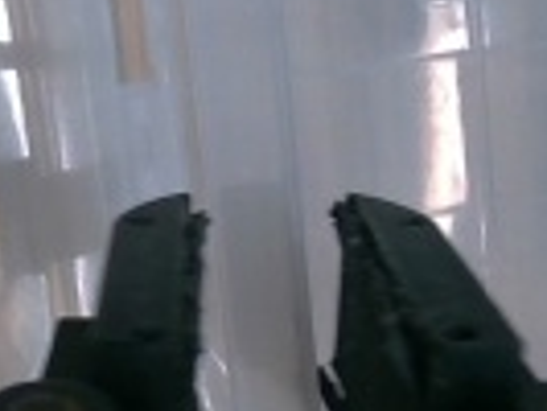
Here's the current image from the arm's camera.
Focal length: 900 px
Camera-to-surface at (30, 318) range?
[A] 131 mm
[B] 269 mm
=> B
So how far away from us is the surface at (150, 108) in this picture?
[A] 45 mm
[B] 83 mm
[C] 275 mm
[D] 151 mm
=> C
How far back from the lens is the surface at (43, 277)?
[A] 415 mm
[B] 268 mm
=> B
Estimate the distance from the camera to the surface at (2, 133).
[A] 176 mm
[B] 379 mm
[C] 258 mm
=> C
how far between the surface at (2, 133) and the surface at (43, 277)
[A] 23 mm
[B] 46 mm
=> B
